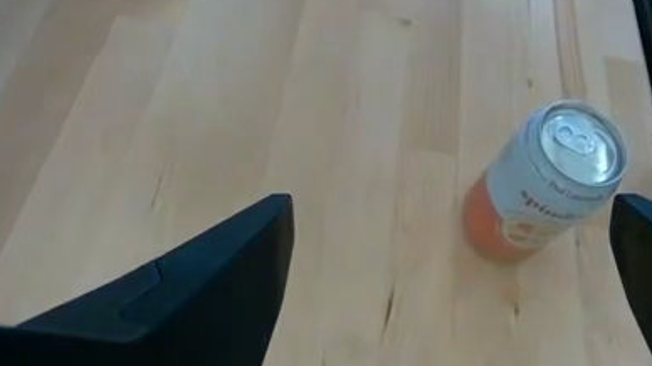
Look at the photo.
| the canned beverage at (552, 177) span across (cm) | 5.8 |
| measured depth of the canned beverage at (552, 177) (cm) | 29.5 |
